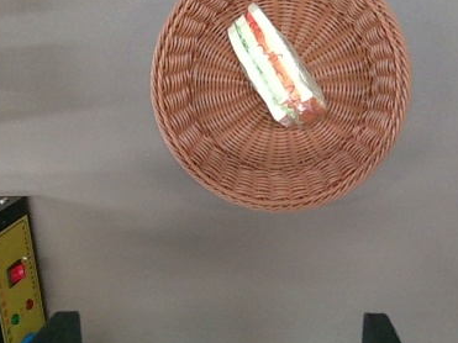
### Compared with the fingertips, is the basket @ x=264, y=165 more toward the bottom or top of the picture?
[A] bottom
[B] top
[B] top

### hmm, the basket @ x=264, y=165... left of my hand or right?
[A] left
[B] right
[B] right

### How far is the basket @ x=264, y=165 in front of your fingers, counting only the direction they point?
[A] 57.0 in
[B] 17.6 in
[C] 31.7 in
[B] 17.6 in

